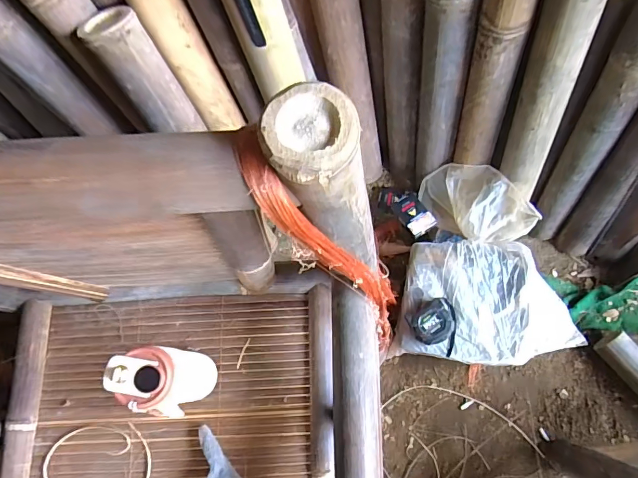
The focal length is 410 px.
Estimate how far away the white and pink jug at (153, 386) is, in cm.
56.9
